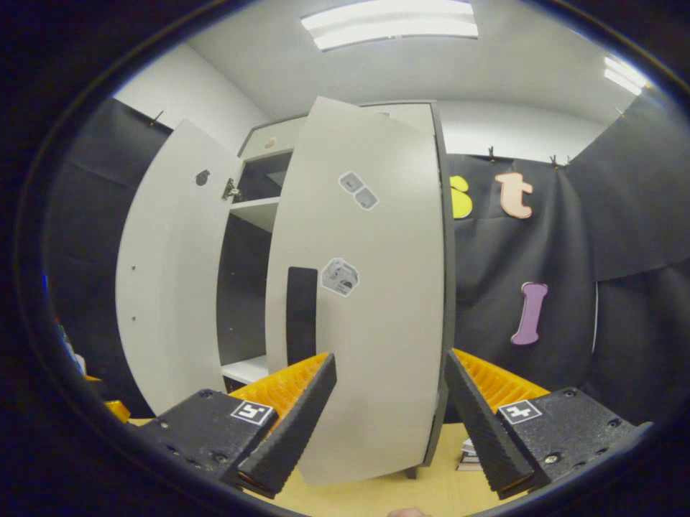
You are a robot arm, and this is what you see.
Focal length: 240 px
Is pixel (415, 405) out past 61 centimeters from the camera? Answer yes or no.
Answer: no
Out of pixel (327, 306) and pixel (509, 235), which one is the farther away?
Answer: pixel (509, 235)
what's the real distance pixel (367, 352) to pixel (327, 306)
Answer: 9.9 centimeters
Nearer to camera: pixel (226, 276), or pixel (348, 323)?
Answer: pixel (348, 323)
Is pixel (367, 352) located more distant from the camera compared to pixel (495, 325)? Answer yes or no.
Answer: no
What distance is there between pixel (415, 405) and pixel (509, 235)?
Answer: 77.7 centimeters
